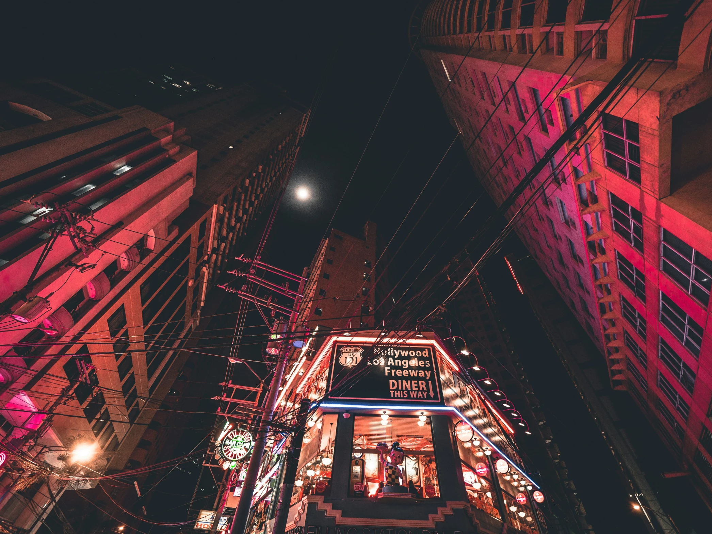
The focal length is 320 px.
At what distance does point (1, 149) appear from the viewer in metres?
20.0

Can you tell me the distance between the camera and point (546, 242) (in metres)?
29.9

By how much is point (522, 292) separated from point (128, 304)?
54.4m

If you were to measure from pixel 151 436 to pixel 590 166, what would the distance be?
5308 cm

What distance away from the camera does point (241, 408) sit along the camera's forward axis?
19.1m

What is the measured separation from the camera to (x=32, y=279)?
1300 centimetres

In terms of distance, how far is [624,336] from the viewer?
20.6m

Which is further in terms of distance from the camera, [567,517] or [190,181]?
[567,517]

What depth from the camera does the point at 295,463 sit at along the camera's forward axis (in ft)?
29.5

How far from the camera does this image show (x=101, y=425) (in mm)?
29287

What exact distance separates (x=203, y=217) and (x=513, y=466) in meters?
33.5

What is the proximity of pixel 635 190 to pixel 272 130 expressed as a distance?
58.3 m

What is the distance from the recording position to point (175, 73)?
5940 centimetres

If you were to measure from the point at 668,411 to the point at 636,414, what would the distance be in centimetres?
2061

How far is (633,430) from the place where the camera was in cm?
3411

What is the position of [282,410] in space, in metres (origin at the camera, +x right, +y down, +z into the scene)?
(-5.31, 10.62, 23.72)

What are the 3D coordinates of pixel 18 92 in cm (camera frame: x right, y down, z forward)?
(-2599, -1351, 2605)

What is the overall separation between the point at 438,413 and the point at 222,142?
46.4 m

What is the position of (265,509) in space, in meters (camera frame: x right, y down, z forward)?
(-4.18, 11.43, 15.22)

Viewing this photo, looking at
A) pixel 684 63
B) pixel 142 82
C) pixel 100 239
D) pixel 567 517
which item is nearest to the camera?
pixel 684 63

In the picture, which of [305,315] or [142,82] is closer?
[305,315]

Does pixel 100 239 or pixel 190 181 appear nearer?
pixel 100 239

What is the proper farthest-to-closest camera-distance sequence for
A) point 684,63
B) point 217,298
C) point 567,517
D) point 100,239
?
1. point 217,298
2. point 567,517
3. point 100,239
4. point 684,63
